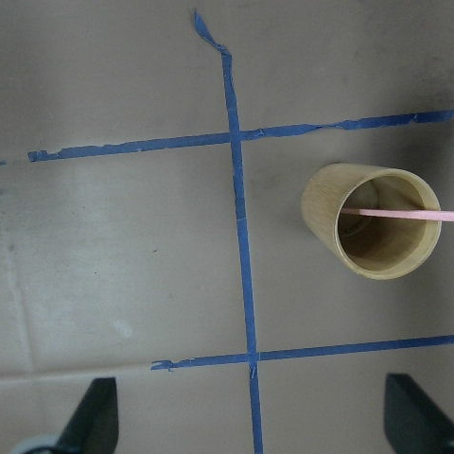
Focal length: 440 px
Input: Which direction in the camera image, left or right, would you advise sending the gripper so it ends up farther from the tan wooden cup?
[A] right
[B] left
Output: B
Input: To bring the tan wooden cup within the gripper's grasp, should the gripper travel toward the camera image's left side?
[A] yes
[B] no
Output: B
